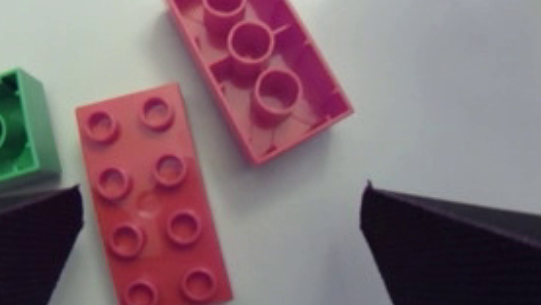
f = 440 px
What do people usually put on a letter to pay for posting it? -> A postage stamp
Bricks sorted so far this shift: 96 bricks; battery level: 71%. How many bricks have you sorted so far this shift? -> 96 bricks
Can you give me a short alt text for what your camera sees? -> Toy building bricks lie on a pale surface between two dark gripper fingers.
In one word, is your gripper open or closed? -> Open
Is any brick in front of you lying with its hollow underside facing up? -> Yes, at least one is.
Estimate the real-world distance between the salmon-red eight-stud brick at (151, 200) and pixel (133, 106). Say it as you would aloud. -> three centimetres
